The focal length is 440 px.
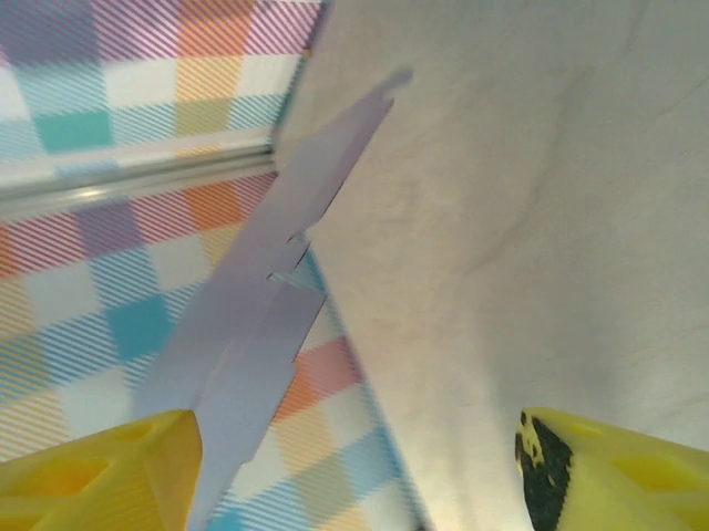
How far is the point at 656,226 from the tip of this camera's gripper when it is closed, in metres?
0.286

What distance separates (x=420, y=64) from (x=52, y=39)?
387 mm

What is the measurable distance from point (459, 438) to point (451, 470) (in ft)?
0.224

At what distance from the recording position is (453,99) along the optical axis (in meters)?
0.401

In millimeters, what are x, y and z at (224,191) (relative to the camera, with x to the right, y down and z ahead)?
(-231, -139, 804)

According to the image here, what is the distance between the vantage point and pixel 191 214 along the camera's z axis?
2.515 ft

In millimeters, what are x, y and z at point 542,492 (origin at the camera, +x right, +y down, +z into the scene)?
(37, 43, 82)

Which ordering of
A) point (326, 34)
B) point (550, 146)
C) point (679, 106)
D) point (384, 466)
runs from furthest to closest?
1. point (384, 466)
2. point (326, 34)
3. point (550, 146)
4. point (679, 106)

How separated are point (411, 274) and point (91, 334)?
0.486m

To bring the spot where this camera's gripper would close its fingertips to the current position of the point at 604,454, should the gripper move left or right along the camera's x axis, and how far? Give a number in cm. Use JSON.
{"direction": "right", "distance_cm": 3.9}

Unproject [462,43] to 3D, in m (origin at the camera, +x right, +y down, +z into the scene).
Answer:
(0.098, -0.194, 0.376)

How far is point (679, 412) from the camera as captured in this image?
30.7cm

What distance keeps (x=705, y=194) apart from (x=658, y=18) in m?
0.108

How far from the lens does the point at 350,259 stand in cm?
65.7

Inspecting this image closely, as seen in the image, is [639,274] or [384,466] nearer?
[639,274]

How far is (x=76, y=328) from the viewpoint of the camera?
643 mm

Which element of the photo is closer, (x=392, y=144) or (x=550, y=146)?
(x=550, y=146)

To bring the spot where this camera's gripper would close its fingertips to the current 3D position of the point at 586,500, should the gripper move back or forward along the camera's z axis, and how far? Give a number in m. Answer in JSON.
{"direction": "back", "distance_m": 0.026}

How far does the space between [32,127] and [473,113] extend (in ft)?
1.806

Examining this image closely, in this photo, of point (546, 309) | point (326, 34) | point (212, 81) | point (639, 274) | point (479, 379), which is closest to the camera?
point (639, 274)

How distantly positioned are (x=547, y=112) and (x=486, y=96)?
0.199 feet

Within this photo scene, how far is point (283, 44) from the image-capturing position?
1.957ft

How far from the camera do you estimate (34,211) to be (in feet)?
2.190

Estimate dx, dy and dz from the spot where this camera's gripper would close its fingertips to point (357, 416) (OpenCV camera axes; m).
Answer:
(0.012, 0.228, 0.670)

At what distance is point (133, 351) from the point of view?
663 mm

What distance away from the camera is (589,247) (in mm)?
329

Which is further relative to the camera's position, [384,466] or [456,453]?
[384,466]
